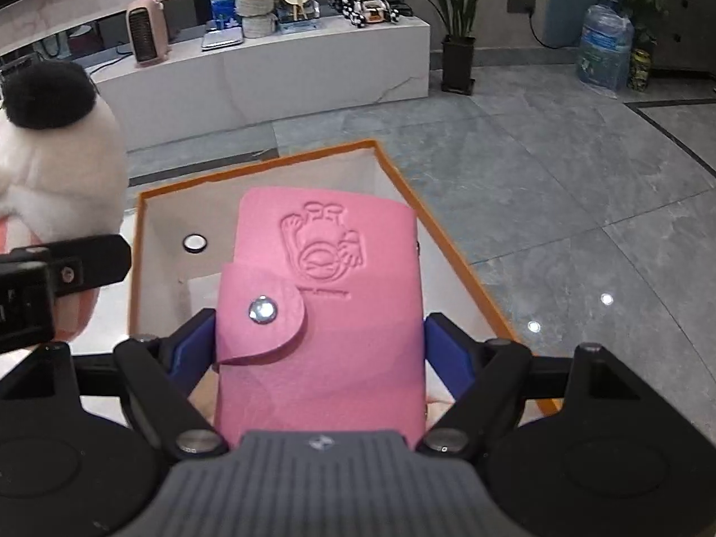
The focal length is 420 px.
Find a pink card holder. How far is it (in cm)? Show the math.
Pixel: (320, 341)
Edge pixels: (216, 316), (422, 316)
Span in the image = 422 − 216 = 206 px
True span ≈ 6.6 cm
Distance = focal length × true span ÷ span in the image = 420 × 6.6 ÷ 206 = 13.5 cm
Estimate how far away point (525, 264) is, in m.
0.922
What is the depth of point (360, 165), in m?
0.381
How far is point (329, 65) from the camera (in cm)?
144.5
